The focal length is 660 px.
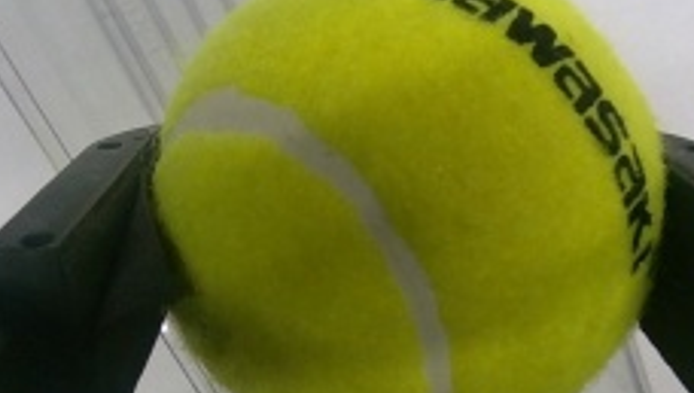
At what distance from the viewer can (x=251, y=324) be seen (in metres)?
0.088

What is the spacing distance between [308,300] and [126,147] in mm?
39

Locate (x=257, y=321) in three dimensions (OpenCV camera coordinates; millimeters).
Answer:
(-12, 17, 87)

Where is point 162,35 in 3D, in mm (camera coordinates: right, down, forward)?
(-54, -47, 197)

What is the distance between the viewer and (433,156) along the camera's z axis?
0.074 metres

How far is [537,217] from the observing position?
0.076 metres

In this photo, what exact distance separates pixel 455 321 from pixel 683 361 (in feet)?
0.120

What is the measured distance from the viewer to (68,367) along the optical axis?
7.7 cm

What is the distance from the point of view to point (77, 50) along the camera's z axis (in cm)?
19.3

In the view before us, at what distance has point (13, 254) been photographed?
0.071 metres

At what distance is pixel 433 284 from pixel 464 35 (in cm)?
2.9

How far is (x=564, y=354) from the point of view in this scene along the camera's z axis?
84mm

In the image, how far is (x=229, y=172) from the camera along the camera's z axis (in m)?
0.083

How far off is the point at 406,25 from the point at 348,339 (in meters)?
0.039

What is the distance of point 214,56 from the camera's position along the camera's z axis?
0.089 meters

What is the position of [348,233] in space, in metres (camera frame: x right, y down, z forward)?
(0.000, 0.004, 0.079)

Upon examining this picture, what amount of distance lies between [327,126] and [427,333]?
0.028m

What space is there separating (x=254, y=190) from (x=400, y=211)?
1.9cm
